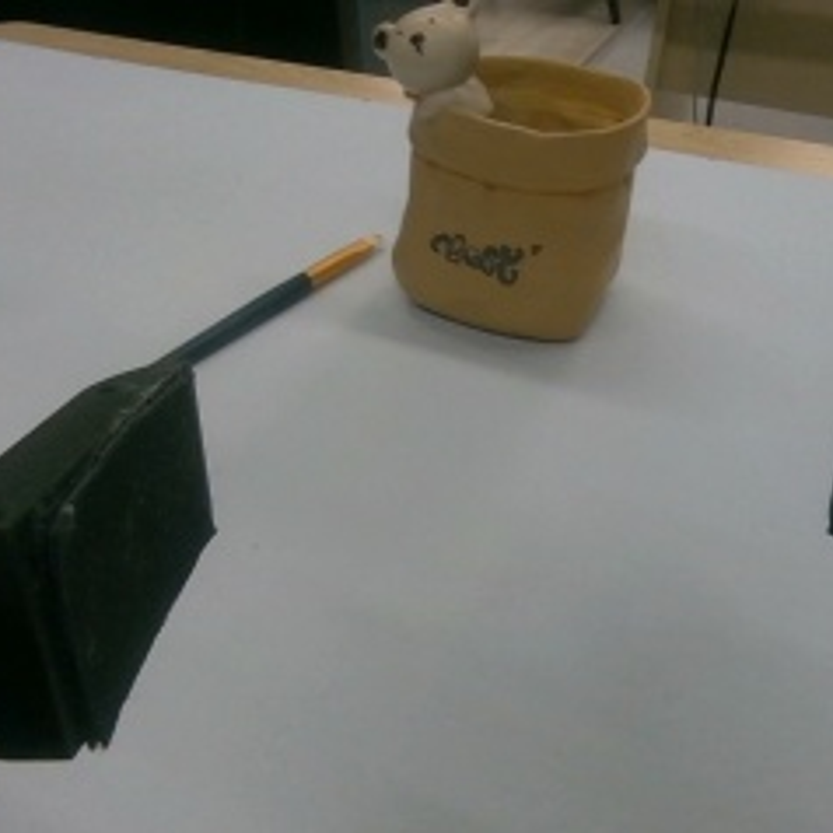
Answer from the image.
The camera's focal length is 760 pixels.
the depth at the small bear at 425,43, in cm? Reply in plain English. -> In camera coordinates, the small bear at 425,43 has a depth of 22.2cm.
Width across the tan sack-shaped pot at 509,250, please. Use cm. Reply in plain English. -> The breadth of the tan sack-shaped pot at 509,250 is about 7.2cm.
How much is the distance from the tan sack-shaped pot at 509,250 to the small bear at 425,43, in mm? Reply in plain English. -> Between the tan sack-shaped pot at 509,250 and the small bear at 425,43, the distance is 67mm.
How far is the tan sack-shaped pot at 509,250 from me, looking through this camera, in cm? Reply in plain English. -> The camera sees the tan sack-shaped pot at 509,250 at a depth of 25.0cm.
